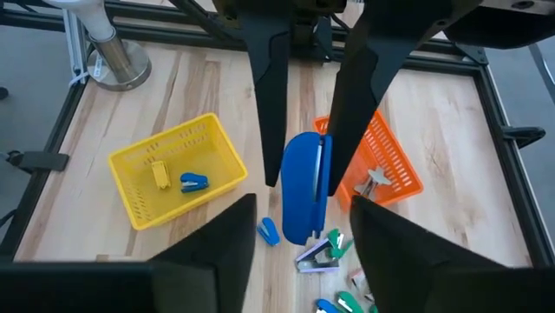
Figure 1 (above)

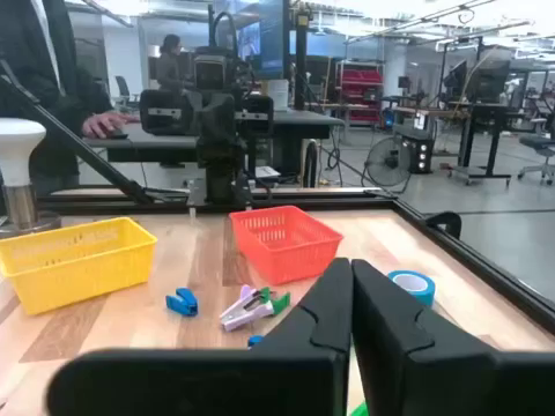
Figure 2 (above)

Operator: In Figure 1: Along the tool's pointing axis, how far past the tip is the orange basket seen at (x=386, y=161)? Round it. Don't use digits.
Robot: thirty-two centimetres
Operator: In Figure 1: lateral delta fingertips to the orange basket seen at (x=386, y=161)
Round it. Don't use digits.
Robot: sixteen centimetres right
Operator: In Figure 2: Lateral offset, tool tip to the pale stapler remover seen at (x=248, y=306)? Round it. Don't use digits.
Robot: eight centimetres left
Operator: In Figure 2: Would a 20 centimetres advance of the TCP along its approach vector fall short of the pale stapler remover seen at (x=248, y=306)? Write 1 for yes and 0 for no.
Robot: 1
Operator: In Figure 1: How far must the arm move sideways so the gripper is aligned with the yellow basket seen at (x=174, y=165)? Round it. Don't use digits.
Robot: seventeen centimetres left
